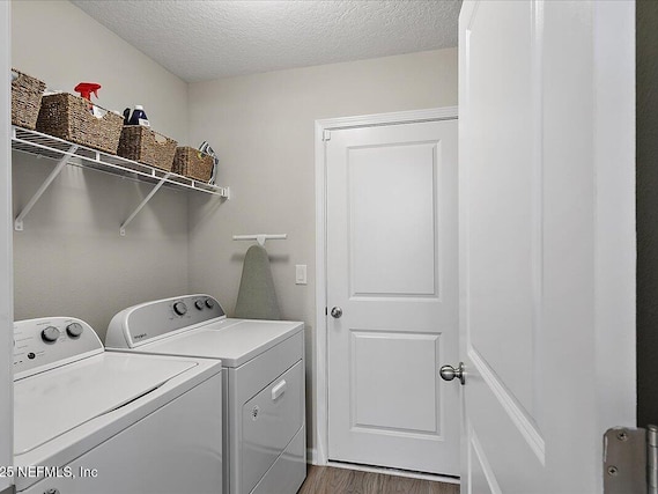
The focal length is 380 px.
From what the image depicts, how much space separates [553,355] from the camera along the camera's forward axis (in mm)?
480

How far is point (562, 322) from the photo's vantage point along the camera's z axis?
0.46 metres

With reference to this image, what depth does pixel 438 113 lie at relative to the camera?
2.17 meters

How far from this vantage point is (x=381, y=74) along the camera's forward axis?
228 cm

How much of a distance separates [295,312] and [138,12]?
175 cm

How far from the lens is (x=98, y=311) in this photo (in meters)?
1.90

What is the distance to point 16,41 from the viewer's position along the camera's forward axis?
5.00 ft

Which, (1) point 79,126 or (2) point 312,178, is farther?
(2) point 312,178

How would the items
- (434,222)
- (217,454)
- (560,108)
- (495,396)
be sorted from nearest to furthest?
(560,108) < (495,396) < (217,454) < (434,222)

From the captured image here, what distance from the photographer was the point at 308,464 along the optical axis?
2.32m

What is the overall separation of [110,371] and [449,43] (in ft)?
7.36

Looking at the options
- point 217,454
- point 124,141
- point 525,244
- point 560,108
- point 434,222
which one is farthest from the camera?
point 434,222

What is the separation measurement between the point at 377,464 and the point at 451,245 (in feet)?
4.46

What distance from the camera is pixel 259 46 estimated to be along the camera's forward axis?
2145mm

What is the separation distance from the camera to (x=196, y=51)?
2.19 meters

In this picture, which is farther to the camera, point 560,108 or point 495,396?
point 495,396

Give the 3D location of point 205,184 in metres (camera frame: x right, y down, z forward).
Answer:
(-0.72, -0.36, 2.26)

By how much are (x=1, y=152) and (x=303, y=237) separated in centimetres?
181

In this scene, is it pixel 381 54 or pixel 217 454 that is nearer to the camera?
pixel 217 454

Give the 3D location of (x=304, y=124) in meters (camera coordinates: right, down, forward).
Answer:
(-0.15, -0.76, 2.38)

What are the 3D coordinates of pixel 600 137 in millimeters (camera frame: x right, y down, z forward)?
(271, -109, 375)

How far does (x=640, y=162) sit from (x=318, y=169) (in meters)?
2.04

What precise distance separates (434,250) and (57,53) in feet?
6.66
